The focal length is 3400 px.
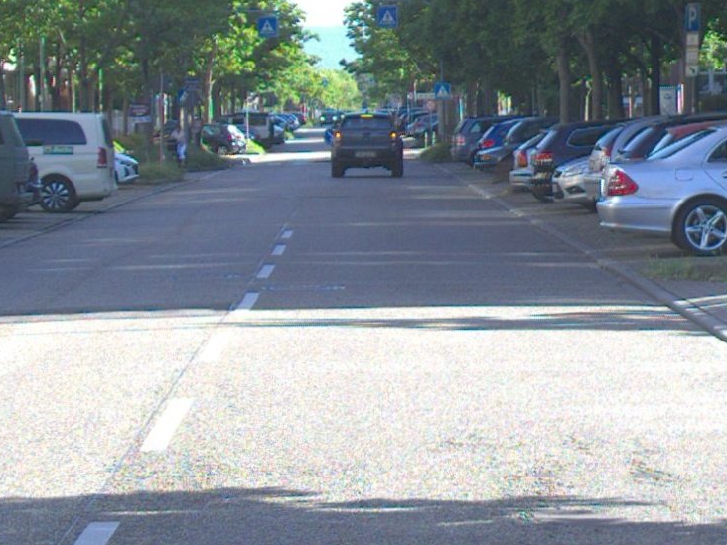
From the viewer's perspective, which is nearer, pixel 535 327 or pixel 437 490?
pixel 437 490

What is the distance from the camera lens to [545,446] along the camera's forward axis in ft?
54.5

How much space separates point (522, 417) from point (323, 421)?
1052 mm

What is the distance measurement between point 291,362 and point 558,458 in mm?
6025

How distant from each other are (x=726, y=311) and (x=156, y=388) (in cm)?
815

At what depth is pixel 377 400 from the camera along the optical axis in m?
19.0

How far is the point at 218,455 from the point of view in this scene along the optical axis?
1629 cm

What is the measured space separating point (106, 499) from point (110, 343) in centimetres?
987

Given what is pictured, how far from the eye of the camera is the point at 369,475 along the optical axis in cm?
1529

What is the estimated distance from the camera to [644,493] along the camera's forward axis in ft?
47.4

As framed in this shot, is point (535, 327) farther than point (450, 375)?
Yes

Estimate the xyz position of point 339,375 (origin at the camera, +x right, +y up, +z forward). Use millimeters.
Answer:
(-151, -630, 20979)

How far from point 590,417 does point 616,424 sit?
331 mm

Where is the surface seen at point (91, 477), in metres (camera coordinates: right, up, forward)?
(-1.21, -0.91, 15.30)

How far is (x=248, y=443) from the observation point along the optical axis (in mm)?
16608

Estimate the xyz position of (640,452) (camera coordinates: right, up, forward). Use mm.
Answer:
(1319, -851, 16236)

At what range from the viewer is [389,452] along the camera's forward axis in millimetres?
16281

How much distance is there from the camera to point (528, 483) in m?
14.8

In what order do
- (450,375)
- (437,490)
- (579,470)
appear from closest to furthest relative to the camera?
1. (437,490)
2. (579,470)
3. (450,375)

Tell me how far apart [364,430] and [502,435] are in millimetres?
713

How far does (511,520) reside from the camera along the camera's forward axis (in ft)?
44.4

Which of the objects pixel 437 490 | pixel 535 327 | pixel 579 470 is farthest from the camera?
pixel 535 327

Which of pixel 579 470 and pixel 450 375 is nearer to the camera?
pixel 579 470
